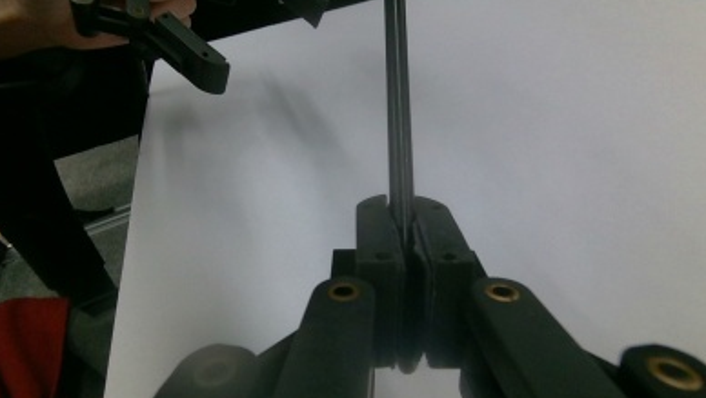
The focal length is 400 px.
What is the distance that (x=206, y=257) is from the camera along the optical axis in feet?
0.731

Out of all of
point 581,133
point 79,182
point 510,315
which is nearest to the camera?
point 510,315

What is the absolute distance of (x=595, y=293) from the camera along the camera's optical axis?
0.549ft

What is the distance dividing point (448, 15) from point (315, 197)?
269 mm

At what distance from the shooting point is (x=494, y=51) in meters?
0.330

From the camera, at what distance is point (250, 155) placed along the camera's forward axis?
28.5 cm

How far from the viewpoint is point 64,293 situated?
18.13 inches

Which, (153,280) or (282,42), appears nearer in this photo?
(153,280)

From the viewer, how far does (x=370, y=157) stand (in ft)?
0.853

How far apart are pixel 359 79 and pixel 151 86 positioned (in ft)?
0.711

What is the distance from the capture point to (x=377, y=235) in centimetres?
8.8

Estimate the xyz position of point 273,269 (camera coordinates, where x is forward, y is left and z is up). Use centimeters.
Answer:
(20.8, 4.1, -3.7)

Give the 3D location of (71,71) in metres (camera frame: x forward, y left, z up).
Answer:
(0.331, 0.232, 0.105)

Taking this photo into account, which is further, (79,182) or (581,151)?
(79,182)

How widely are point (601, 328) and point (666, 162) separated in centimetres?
11.6

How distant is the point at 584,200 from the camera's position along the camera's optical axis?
0.204m

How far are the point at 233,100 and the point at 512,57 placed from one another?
23.7 centimetres
